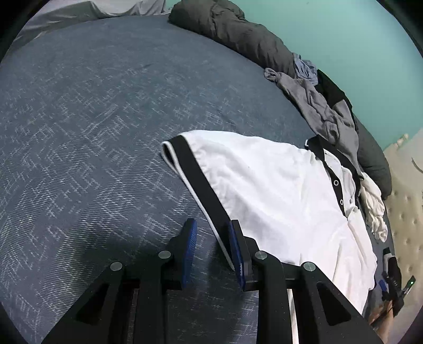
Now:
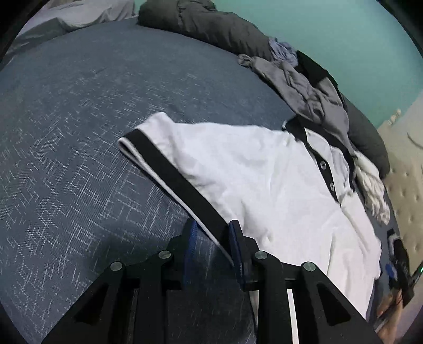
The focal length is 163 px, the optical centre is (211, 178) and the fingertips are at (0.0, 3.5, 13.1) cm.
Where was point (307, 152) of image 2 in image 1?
[324, 170]
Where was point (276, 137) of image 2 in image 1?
[302, 153]
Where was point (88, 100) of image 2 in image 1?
[144, 93]
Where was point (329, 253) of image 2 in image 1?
[335, 262]
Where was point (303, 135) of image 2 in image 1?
[321, 154]
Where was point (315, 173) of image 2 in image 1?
[329, 189]
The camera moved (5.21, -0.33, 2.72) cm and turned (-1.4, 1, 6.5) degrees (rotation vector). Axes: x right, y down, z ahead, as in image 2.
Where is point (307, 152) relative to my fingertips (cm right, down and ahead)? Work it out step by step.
In image 1: (324, 170)
Lens distortion: too large to triangulate
Depth by eye ~ 26.4 cm
Right of the camera ~ 17.9 cm
Down from the camera ~ -4.9 cm
Offset = (right, down, depth) - fingertips = (17.9, -4.9, 26.4) - (0.0, 3.5, 13.1) = (17.9, -8.4, 13.3) cm
Would closing now pinch that exact spot? no
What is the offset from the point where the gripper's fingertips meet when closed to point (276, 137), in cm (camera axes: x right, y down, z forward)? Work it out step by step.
In image 1: (302, 153)
Lens distortion: too large to triangulate
Depth by eye ~ 23.2 cm
Right of the camera ~ 10.0 cm
Down from the camera ~ -6.3 cm
Offset = (right, down, depth) - fingertips = (10.0, -6.3, 23.2) - (0.0, 3.5, 13.1) = (10.0, -9.8, 10.1) cm
Would closing now pinch that exact spot? no
